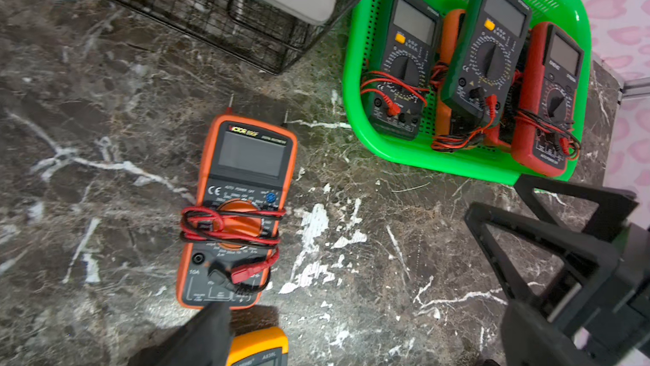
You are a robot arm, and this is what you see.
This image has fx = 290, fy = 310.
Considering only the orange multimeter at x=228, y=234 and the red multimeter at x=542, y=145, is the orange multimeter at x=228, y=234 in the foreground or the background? The foreground.
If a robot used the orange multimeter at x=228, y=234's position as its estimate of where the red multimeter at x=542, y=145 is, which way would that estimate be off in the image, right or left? Left.
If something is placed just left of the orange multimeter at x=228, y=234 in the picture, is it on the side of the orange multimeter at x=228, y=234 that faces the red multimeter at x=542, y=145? No.
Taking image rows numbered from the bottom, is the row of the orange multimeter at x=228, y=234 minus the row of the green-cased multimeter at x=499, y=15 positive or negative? Negative.
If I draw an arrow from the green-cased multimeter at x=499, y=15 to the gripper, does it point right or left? Left.
